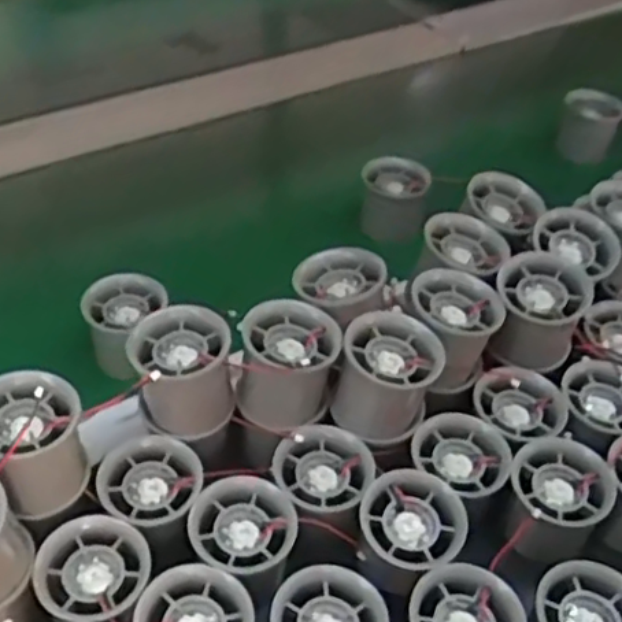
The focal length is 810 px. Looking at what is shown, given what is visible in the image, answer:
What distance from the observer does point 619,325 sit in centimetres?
56.3

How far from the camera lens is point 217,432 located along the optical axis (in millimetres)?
472

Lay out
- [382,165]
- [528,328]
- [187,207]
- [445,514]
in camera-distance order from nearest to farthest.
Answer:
[445,514]
[528,328]
[382,165]
[187,207]

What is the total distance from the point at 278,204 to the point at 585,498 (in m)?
0.865

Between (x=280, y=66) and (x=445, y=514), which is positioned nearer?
(x=445, y=514)

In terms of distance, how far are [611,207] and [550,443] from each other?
0.195 m

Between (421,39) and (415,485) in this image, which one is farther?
(421,39)

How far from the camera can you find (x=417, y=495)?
1.473 feet

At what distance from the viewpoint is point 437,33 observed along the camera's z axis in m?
1.011

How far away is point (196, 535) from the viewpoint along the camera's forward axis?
0.418m

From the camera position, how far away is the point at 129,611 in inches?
15.51

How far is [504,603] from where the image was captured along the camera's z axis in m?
0.407

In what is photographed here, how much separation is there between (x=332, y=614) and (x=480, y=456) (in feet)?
0.426

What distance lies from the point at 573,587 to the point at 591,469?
0.076 m

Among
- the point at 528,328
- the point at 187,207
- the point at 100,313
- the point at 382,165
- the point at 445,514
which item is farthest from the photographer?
the point at 187,207

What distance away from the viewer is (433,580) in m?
0.414

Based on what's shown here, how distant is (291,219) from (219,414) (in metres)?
0.828

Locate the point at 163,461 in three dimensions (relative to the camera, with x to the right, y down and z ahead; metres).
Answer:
(-0.084, 0.085, 0.458)

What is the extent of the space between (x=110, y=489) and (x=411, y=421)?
180 mm

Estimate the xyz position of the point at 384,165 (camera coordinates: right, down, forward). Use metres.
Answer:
(0.062, -0.123, 0.692)

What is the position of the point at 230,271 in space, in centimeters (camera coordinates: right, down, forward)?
(-13.4, -6.5, 135.4)

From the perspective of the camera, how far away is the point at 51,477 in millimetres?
423

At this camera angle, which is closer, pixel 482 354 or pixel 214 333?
pixel 214 333
